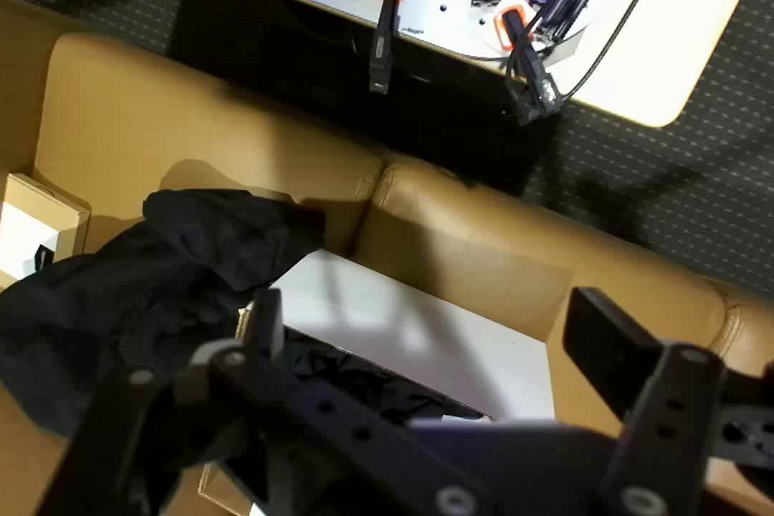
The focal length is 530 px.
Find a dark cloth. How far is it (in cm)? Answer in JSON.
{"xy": [124, 305], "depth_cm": 76.7}
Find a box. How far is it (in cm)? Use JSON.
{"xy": [44, 221], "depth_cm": 88.6}
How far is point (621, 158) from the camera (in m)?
1.17
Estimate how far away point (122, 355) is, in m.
0.71
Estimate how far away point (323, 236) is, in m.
0.84
